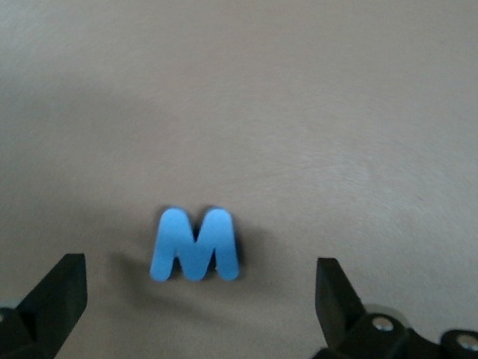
1. Move the end effector until it points at the blue letter — how far in each direction, sideways and vertical? Use inches. Answer in a sentence.
Centering the claw on the blue letter means moving it 0.5 in left and 0.5 in up.
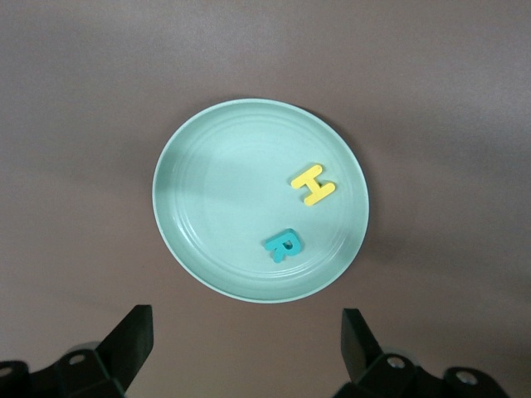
2. Move the end effector until it points at the green plate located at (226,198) — how far in each direction, sideways and vertical? Use inches. Answer in a sentence.
Centering the claw on the green plate means moving it 1.2 in left and 2.1 in up.
